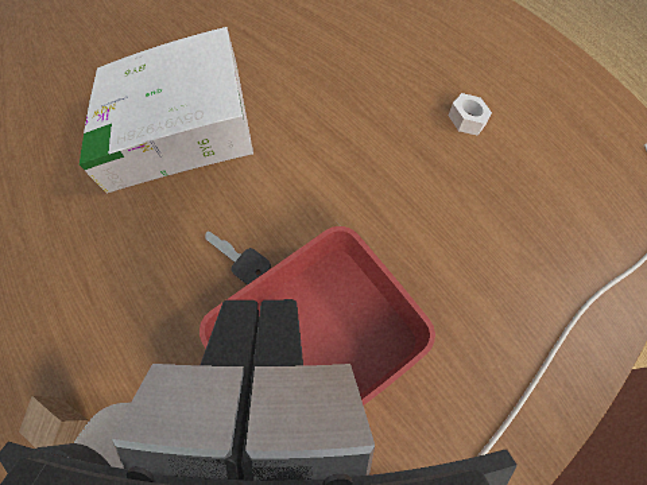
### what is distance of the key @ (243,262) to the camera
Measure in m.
Somewhere near 0.248 meters.

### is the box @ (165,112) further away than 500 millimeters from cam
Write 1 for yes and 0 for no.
0

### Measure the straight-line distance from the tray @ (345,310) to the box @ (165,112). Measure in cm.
Around 19.7 centimeters, point to point.

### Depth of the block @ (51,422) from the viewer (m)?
The depth is 0.172 meters.

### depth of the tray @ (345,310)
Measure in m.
Roughly 0.235 meters from the viewpoint.

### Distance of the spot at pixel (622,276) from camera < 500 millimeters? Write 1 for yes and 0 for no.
1

